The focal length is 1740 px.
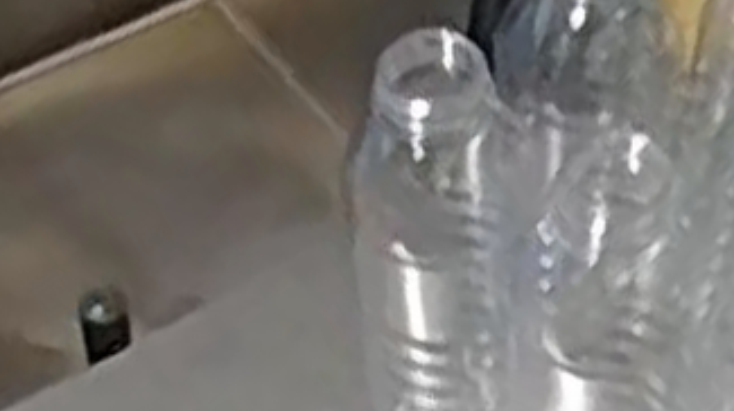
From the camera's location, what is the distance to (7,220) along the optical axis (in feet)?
3.942

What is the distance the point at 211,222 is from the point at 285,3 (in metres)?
0.204

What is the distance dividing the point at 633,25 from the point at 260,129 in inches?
28.11

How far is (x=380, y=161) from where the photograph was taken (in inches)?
19.24

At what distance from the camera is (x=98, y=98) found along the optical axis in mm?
1198

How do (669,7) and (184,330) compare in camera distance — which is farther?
(184,330)

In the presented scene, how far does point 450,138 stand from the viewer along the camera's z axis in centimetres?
48.2

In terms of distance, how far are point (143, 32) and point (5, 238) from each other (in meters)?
0.178

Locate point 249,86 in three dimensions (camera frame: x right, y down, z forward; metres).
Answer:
(-0.080, -0.081, 1.206)

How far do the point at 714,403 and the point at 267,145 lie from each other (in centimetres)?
70.3

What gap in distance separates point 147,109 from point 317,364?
0.632 m

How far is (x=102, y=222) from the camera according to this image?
1209 millimetres

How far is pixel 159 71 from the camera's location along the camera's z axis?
3.958 ft

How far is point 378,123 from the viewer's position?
480 mm

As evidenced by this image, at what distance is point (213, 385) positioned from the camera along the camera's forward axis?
580 millimetres

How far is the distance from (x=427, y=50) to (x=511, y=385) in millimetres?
126

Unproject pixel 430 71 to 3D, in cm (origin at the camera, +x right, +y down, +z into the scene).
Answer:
(1.7, -3.6, 47.3)

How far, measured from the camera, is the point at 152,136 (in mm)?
1200

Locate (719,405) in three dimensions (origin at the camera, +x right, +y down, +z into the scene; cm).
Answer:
(11.1, 6.3, 54.3)
